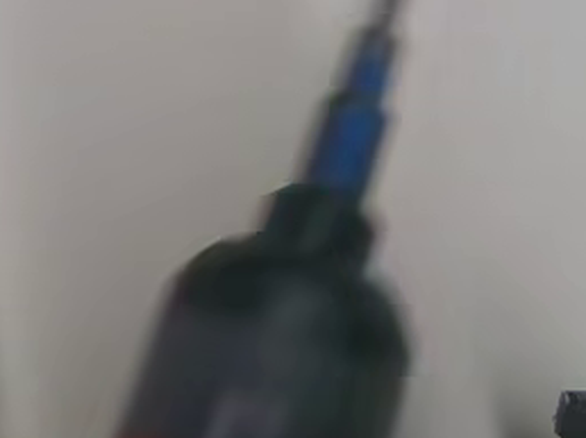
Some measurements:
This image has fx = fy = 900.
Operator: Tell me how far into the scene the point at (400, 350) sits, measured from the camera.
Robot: It's roughly 10.4 cm from the lens.
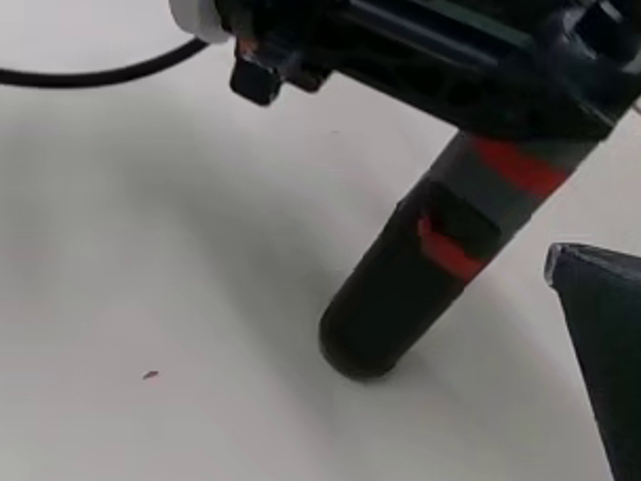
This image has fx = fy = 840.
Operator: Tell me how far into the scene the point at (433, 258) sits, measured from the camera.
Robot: It's roughly 26.3 cm from the lens.
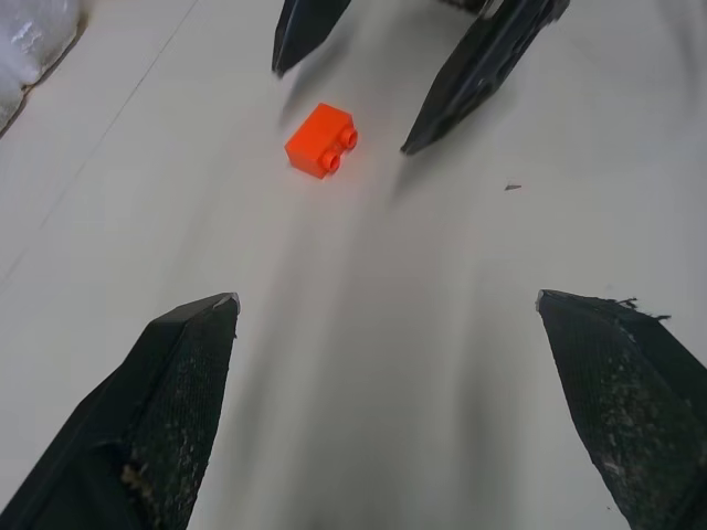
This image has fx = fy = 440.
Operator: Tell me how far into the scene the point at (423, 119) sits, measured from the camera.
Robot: It's roughly 15.1 cm from the lens.
